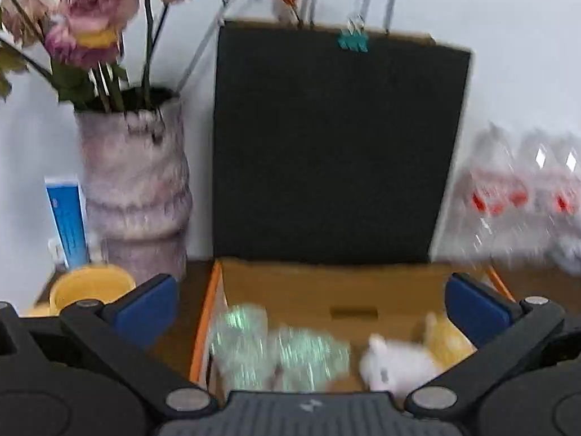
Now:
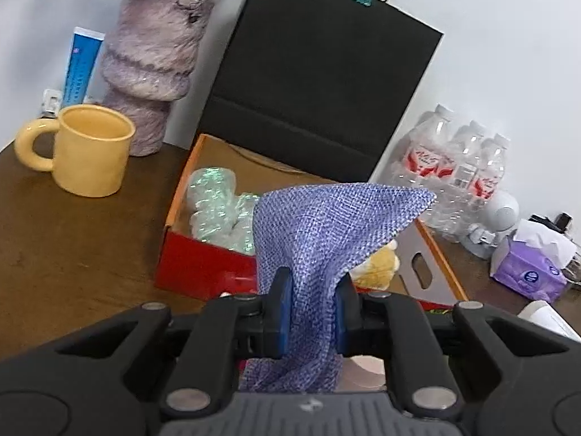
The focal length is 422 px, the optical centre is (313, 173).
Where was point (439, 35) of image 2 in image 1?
[467, 54]
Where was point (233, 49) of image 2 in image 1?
[217, 159]
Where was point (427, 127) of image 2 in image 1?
[485, 153]
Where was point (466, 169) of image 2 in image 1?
[542, 188]
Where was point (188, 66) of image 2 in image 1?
[178, 186]
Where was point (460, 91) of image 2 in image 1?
[513, 96]
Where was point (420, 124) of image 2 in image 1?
[476, 153]
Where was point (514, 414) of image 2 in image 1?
on the gripper
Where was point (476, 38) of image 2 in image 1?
[513, 26]
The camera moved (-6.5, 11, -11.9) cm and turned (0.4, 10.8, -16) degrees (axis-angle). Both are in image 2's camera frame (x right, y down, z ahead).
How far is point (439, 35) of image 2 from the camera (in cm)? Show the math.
In image 1: (467, 54)
Lens distortion: too large to triangulate
Depth ≈ 54.1 cm
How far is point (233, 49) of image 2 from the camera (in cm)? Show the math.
In image 1: (217, 159)
Lens distortion: small
Without the rotation = (217, 159) rotated by (-0.4, -10.8, 16) degrees = (138, 122)
Parallax in x = 138 − 233 = -95 px
Pixels from centre = 138 − 313 = -175 px
Depth = (focal length × move right − pixels from centre × move ahead) / parallax = (422 × (-6.5) − (-175) × (-11.9)) / (-95) = (-2743 − 2082.5) / (-95) = -4825.5 / (-95) = 50.8 cm
